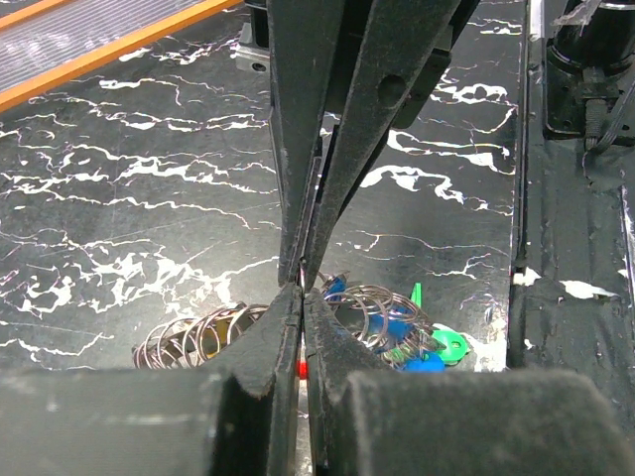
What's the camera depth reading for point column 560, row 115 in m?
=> 0.345
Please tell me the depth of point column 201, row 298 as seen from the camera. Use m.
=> 0.304
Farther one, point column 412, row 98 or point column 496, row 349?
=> point column 496, row 349
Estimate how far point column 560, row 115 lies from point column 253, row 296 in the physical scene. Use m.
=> 0.280
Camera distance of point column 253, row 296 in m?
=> 0.300
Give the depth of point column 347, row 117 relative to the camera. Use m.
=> 0.126
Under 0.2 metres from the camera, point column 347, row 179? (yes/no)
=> Yes
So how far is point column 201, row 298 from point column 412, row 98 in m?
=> 0.206
